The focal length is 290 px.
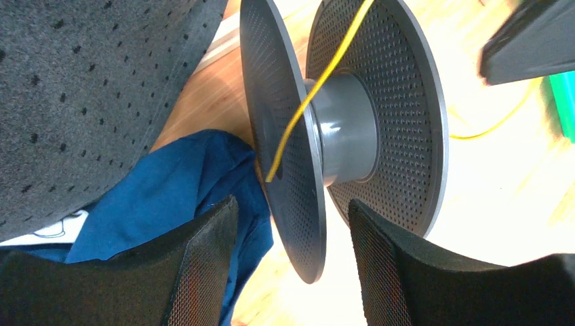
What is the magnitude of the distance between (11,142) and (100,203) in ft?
0.473

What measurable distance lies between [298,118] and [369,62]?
8.2 cm

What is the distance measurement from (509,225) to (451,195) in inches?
3.47

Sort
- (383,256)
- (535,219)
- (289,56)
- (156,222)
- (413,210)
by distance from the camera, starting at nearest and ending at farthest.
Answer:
(383,256) < (289,56) < (413,210) < (156,222) < (535,219)

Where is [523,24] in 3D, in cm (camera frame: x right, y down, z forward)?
(7.7, -4.7, 9.7)

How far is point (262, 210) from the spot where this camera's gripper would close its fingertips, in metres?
0.152

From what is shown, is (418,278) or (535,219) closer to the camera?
(418,278)

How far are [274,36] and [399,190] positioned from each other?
0.348ft

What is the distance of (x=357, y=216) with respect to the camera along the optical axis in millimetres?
128

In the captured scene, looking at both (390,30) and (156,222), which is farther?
(156,222)

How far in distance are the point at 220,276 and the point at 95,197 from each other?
162 mm

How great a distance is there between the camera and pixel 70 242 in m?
0.229

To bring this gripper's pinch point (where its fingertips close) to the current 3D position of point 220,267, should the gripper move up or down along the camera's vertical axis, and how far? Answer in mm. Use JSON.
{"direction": "down", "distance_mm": 22}

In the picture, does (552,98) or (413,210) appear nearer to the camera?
(413,210)

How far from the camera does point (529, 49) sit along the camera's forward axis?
0.099 m

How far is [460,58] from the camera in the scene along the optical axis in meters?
0.380

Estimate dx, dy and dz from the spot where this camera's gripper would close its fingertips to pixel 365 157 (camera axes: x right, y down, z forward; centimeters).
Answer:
(4.6, -2.3, 3.1)

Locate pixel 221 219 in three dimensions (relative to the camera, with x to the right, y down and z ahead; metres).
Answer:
(-0.028, 0.021, 0.117)

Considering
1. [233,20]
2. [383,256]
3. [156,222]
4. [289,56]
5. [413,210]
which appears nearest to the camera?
[383,256]

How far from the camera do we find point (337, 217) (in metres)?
0.320

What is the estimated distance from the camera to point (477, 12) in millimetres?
395

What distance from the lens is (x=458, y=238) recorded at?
1.131 feet

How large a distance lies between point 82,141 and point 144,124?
0.293 feet

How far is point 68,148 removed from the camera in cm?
13.8

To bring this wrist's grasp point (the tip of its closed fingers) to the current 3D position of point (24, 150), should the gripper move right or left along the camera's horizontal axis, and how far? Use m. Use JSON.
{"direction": "left", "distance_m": 0.100}

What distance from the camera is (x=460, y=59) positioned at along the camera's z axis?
14.95 inches

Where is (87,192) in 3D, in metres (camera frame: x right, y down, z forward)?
(-0.134, 0.017, 0.189)
